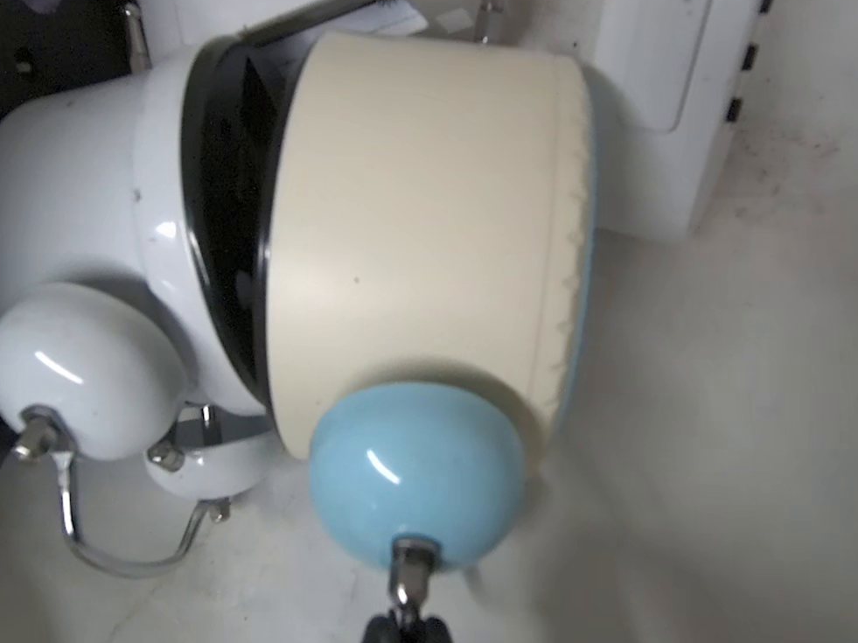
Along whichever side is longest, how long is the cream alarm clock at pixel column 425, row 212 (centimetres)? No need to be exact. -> 8 cm
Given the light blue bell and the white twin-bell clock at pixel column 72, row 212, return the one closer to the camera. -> The light blue bell
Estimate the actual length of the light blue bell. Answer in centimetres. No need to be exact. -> 3 cm
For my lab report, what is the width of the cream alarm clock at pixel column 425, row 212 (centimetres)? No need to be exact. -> 5 cm
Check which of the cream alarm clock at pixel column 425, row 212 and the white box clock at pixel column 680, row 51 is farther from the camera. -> The white box clock
